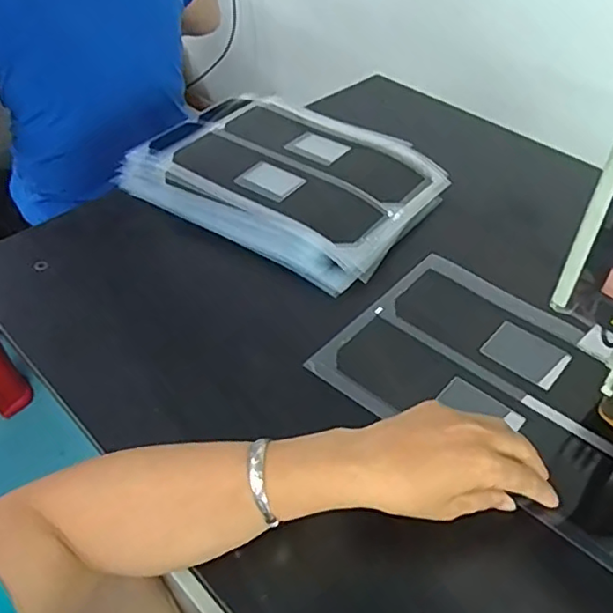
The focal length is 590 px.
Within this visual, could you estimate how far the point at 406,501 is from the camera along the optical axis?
0.39 m

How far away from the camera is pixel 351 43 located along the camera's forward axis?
145.6 centimetres

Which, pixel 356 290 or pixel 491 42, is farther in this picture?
pixel 491 42

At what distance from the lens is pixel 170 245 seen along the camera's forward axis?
0.63 metres

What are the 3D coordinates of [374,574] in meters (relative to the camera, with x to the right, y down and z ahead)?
(0.046, 0.181, 0.402)

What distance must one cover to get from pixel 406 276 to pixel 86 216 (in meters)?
0.35

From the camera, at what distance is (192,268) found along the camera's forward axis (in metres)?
0.60

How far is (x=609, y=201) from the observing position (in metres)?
0.33

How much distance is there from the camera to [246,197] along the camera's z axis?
65.1 centimetres

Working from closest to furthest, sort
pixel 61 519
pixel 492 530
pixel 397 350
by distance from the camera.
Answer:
1. pixel 61 519
2. pixel 492 530
3. pixel 397 350

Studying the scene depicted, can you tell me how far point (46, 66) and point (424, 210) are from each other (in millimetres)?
631

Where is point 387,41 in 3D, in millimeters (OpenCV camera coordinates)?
(195, -640, 1437)

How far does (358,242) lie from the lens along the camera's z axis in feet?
2.03

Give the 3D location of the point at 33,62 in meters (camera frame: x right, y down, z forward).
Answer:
(-0.405, -0.361, 0.880)

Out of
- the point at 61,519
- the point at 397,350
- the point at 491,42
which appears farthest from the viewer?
the point at 491,42

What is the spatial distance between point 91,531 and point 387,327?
0.31 meters

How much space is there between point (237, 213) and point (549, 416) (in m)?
0.37

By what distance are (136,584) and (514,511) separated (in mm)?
298

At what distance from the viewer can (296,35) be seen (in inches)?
58.85

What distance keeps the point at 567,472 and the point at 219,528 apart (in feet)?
1.03

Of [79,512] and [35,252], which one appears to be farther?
[35,252]

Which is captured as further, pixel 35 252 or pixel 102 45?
pixel 102 45

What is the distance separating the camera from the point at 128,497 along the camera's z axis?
1.253ft
